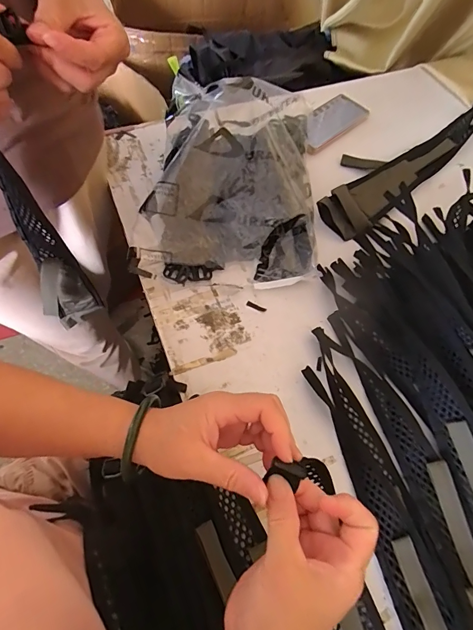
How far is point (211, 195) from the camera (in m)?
0.47
